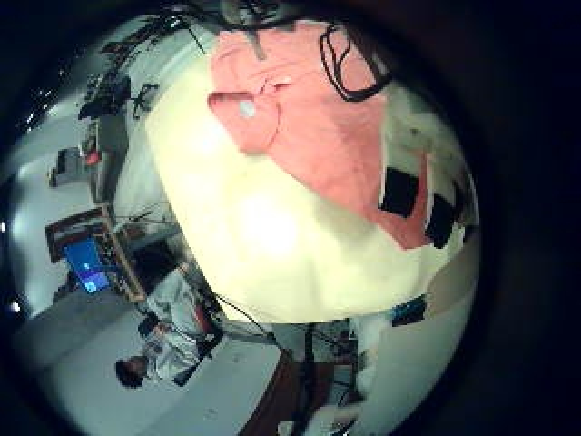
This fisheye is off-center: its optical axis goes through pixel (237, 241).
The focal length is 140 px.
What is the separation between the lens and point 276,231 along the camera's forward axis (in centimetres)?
24.9

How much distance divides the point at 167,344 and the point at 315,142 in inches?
53.51

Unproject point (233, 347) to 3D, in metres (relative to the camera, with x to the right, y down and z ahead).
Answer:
(-0.055, 1.417, 1.521)

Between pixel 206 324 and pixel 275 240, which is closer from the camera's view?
pixel 275 240

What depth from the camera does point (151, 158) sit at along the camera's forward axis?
1425 mm

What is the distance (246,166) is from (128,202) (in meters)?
2.981

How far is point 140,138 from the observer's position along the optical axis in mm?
1431

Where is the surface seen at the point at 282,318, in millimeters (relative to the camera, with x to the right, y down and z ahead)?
(118, 203, 318)

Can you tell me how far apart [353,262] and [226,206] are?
27.3 cm

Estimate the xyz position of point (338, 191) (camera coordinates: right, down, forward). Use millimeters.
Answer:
(156, -78, 171)

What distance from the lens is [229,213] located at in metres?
0.286

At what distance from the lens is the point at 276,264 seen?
0.273 m

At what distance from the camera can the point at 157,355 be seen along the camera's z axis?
2.528ft

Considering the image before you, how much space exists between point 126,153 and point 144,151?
2.774 feet

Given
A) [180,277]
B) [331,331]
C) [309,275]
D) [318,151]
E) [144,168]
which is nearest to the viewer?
[318,151]

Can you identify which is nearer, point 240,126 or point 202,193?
point 240,126

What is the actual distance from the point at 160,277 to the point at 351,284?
199.3 cm

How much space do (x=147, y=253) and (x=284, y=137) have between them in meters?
1.977

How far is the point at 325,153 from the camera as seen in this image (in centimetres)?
16.0

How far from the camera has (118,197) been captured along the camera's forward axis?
239.1 centimetres

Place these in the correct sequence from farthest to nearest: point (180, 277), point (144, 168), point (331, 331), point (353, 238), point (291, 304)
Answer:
point (144, 168)
point (180, 277)
point (331, 331)
point (291, 304)
point (353, 238)

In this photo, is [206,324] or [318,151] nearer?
[318,151]

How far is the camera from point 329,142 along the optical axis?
0.149 metres
